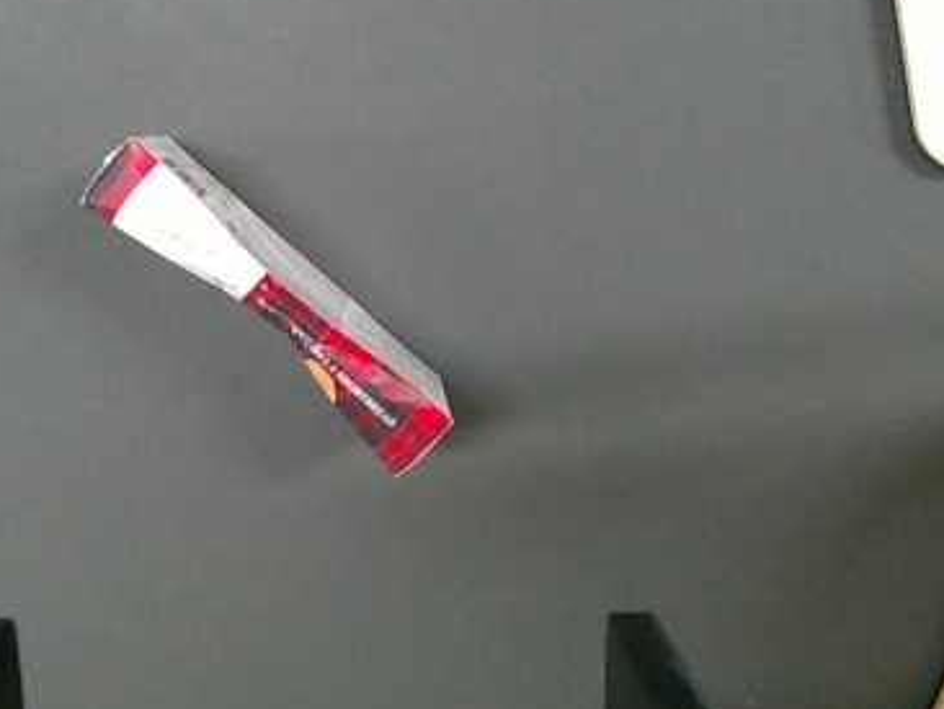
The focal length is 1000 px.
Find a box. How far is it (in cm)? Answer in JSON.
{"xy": [269, 302], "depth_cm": 48.1}
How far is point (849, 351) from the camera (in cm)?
59.6
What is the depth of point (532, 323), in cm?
59.4
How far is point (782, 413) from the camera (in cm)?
60.4
